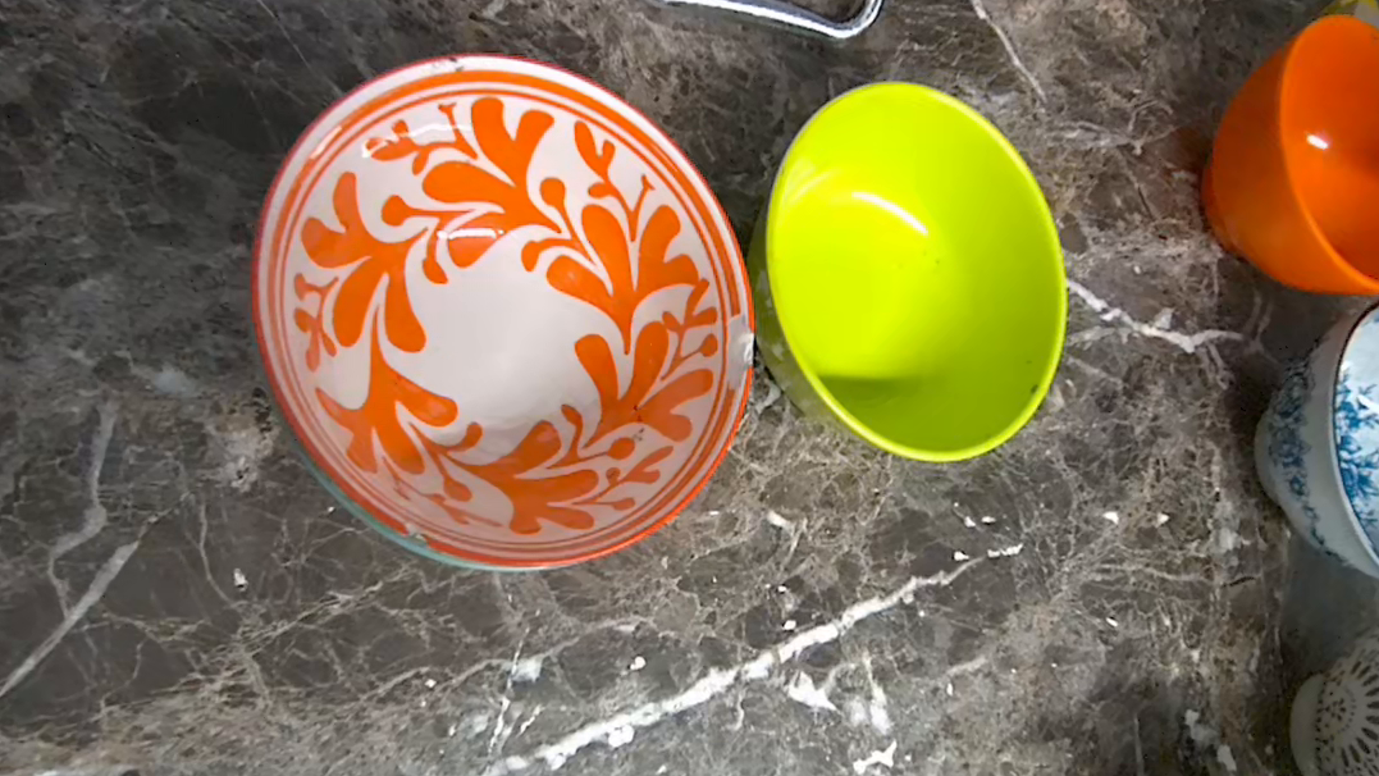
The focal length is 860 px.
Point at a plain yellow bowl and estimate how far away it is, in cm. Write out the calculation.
Position in the image: (907, 260)
Edges: (764, 219), (1064, 324)
Size in the image = √((1064 − 764)² + (324 − 219)²) = 318 px
Actual size ≈ 10.3 cm
Depth = focal length × actual size / size in the image = 860 × 10.3 / 318 = 27.9 cm
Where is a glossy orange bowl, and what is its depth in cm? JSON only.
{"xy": [1325, 154], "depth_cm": 39.6}
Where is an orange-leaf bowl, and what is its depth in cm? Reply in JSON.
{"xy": [497, 255], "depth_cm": 23.9}
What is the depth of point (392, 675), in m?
0.241
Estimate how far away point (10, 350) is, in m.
0.214
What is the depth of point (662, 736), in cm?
27.1
